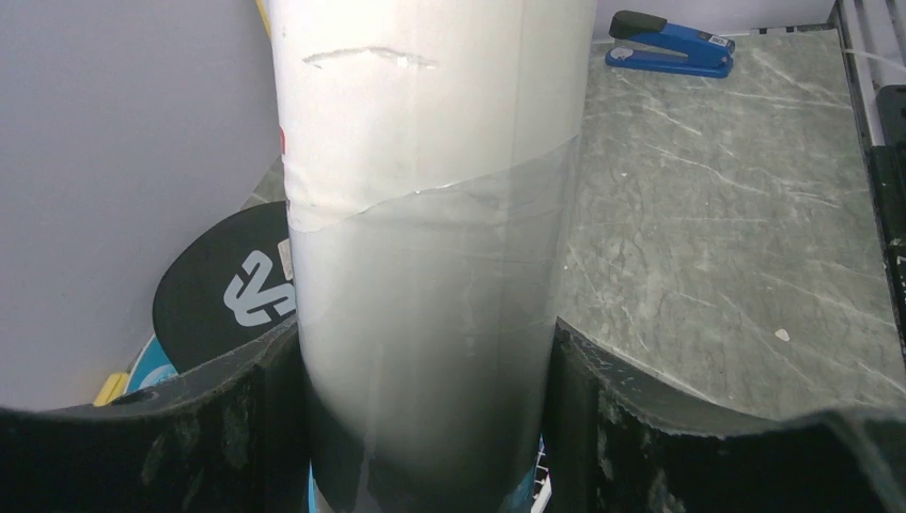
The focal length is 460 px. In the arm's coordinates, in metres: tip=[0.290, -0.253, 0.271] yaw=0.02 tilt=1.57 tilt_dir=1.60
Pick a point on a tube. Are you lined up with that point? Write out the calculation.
Tube: pixel (432, 88)
Spot straight below the gripper: (432, 313)
Error right in the image ≈ 0.026 m
Error up in the image ≈ -0.012 m (as if seen from straight overhead; perspective puts the point's pixel above the landing spot)
Image right, in the arm's axes = (cos(yaw), sin(yaw)) = (cos(0.02), sin(0.02)) = (1.000, 0.020)
Image up, in the arm's axes = (-sin(yaw), cos(yaw)) = (-0.020, 1.000)
Move = error right × image right + error up × image up = 0.026 × (1.000, 0.020) + (-0.012) × (-0.020, 1.000) = (0.026, -0.011) m
Goal = tip + move = (0.290, -0.253) + (0.026, -0.011) = (0.316, -0.264) m
Length of the move = √(0.026² + (-0.011)²) = 0.028 m
Lined up (within 0.02 m)? 0.028 ≥ 0.02, so no
